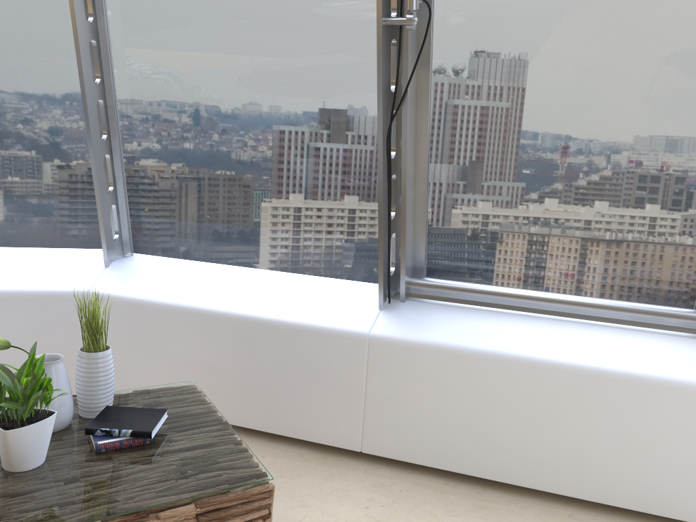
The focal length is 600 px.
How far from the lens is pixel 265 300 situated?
3.02m

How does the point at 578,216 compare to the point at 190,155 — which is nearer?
the point at 578,216

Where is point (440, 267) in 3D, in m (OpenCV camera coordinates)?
(0.47, 0.03, 3.06)

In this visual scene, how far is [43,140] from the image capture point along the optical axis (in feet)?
10.8

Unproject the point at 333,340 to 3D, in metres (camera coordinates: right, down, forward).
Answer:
(-0.07, 0.37, 2.78)

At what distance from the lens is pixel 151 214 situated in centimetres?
351

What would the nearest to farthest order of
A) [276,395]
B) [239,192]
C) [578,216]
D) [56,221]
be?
[578,216], [276,395], [239,192], [56,221]

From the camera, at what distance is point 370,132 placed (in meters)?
2.88

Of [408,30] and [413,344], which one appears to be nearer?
[408,30]

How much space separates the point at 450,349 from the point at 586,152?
1.04 metres

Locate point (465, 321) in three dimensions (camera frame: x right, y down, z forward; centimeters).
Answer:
(54, 28, 278)

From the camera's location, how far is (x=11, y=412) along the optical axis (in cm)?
180

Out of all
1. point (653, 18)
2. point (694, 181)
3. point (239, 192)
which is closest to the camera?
point (653, 18)

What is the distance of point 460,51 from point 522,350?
131 centimetres

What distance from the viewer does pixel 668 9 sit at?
2.30 metres

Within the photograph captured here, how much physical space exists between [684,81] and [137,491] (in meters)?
2.46

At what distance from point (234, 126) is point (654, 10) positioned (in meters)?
1.94

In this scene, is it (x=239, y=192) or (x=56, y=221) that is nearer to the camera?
(x=239, y=192)

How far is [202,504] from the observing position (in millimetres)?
1751

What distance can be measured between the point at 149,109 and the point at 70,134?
1.61 feet

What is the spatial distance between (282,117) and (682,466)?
2.33 meters

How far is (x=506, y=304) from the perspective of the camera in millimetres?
2851

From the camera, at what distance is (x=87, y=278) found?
10.8ft
